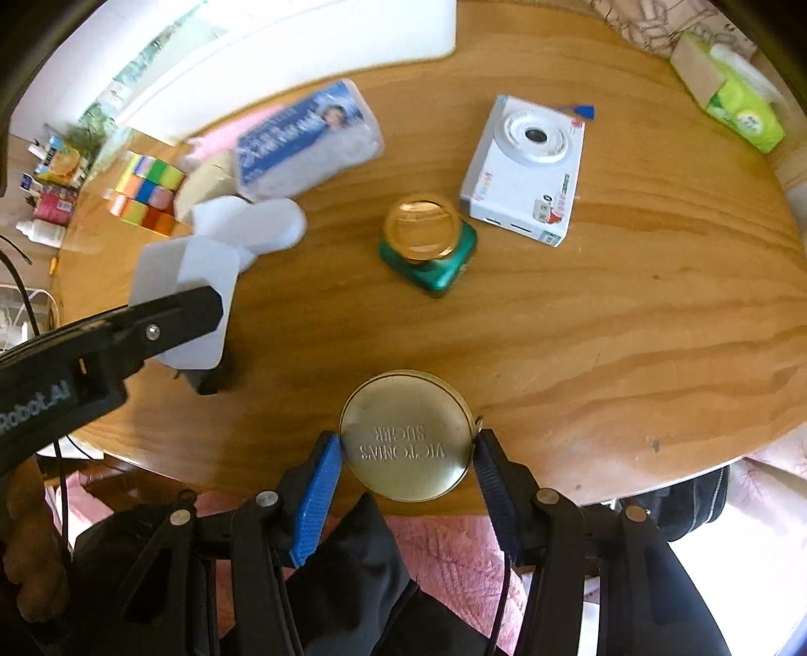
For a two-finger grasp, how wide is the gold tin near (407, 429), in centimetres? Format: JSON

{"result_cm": 5.1}

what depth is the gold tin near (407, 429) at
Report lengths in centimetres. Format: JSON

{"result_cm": 11.3}

